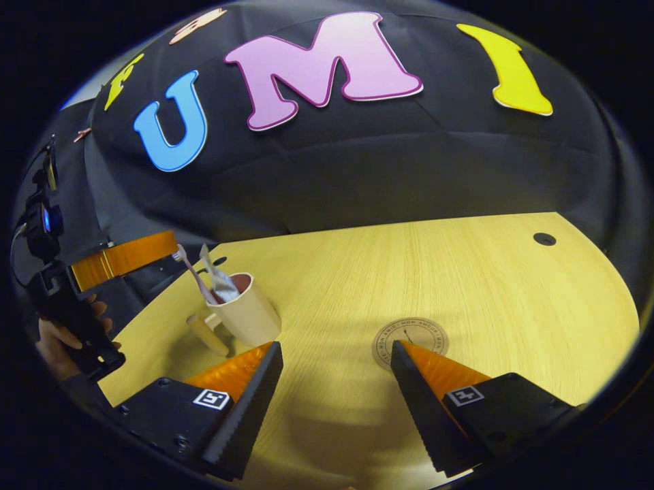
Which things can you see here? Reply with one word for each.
Mug, toothbrush, tube, coaster, table, letters, curtain, grippers, hand
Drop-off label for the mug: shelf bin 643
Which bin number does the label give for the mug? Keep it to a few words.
Shelf bin 643
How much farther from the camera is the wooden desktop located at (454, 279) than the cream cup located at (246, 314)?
0.041 m
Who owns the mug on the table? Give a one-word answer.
Unknown
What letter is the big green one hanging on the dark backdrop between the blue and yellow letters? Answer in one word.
M, but it's pink-purple, not green.
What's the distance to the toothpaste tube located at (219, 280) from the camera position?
0.240 m
